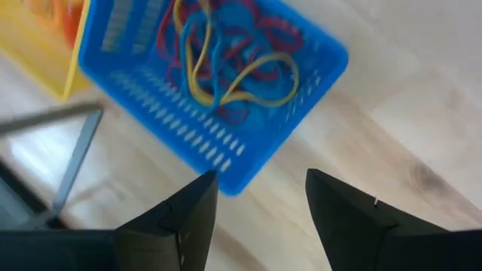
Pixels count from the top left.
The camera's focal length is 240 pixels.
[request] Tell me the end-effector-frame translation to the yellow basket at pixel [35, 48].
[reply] left by 8 inches, up by 2 inches, forward by 5 inches
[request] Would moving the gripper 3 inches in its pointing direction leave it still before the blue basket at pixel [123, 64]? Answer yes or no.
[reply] yes
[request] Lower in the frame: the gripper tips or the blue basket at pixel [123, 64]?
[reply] the gripper tips
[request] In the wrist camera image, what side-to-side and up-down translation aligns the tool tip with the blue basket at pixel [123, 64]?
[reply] left by 4 inches, up by 2 inches
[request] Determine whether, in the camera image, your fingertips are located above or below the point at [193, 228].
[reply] above
